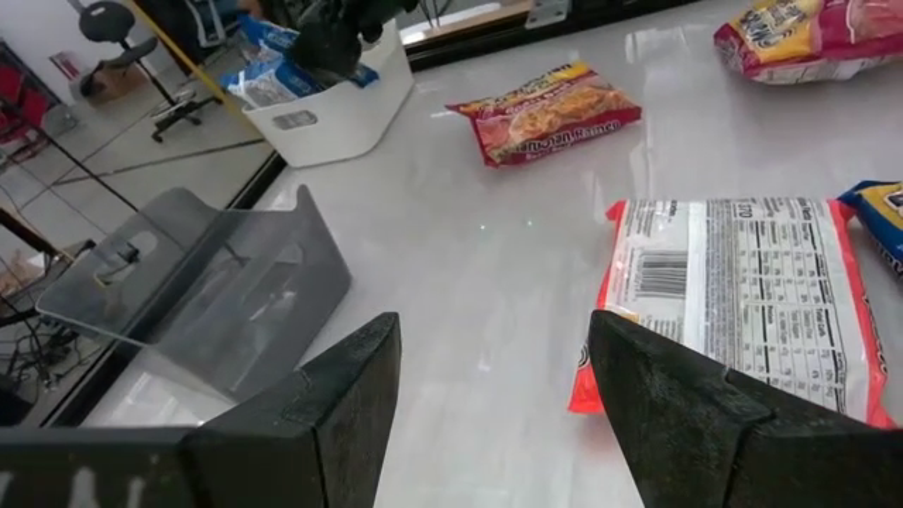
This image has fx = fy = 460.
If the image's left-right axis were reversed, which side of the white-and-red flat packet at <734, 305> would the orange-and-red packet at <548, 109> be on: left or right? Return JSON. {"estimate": "right"}
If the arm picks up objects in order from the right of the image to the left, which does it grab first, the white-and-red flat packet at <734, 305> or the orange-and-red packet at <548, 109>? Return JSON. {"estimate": "the white-and-red flat packet"}
